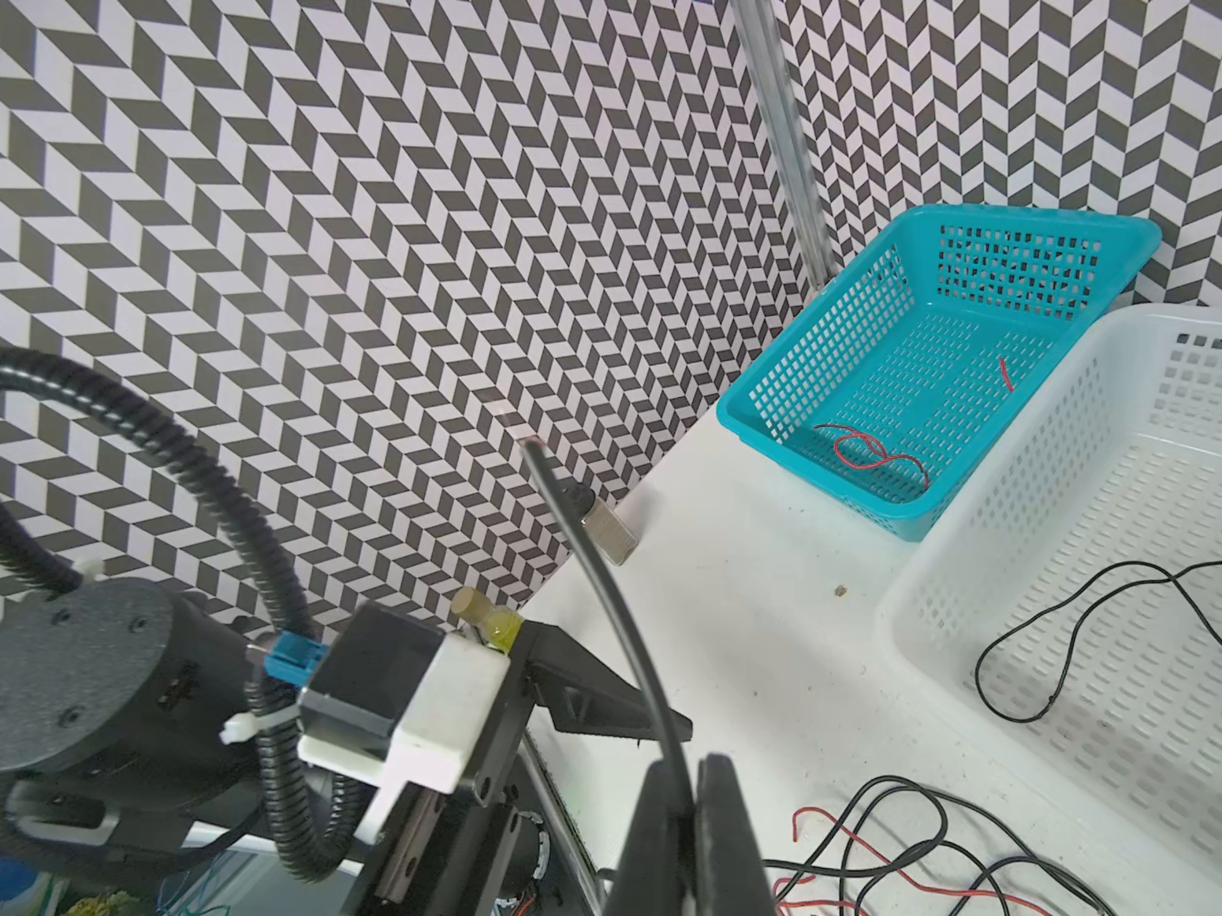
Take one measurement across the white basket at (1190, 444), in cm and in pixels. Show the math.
True span ≈ 35.3 cm
Edges: (1126, 309), (1126, 855)
Span in the image = 855 − 309 = 546 px
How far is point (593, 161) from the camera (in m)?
0.590
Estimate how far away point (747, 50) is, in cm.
63.8
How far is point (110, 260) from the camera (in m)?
0.413
